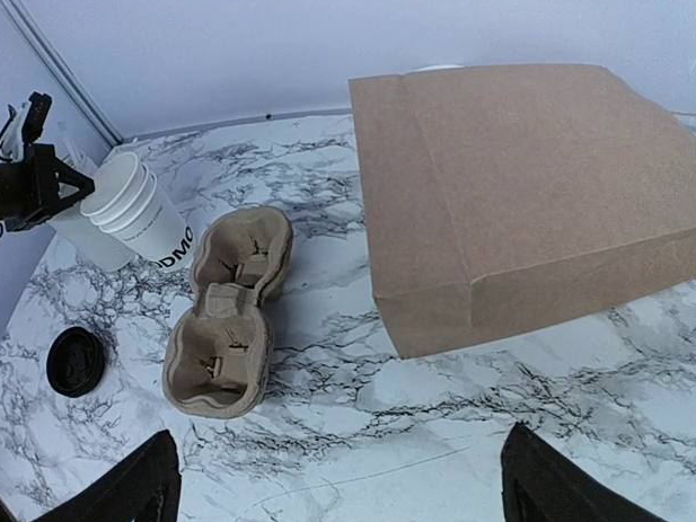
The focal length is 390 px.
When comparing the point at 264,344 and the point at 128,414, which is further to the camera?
the point at 128,414

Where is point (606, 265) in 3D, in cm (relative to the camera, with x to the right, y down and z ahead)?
(17.3, 0.3, 22.2)

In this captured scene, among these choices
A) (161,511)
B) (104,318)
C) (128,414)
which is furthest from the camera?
(104,318)

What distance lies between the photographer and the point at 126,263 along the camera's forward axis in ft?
1.640

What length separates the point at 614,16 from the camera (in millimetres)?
322

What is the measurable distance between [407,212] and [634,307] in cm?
23.4

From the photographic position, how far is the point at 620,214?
0.694 feet

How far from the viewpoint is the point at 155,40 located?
52.8 cm

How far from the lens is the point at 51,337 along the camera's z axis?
46.8 cm

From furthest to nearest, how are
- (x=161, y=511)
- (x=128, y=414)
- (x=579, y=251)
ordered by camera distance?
1. (x=128, y=414)
2. (x=579, y=251)
3. (x=161, y=511)

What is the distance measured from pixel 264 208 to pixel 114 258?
0.871ft

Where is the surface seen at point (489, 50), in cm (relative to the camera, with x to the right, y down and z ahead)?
(18.2, -26.9, 42.6)

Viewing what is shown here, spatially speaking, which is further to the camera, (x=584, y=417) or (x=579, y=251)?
(x=584, y=417)

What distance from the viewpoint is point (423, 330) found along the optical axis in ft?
0.896

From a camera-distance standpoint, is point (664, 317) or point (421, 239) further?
point (664, 317)

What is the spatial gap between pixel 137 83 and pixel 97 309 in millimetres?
447

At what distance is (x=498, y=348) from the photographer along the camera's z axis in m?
0.308

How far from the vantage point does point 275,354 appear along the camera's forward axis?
14.21 inches

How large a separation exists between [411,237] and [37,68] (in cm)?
85.4

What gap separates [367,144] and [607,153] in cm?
19.4

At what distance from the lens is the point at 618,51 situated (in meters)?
0.355

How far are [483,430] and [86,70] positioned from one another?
0.903 m

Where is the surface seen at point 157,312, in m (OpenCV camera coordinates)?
(-0.231, 0.063, 0.432)
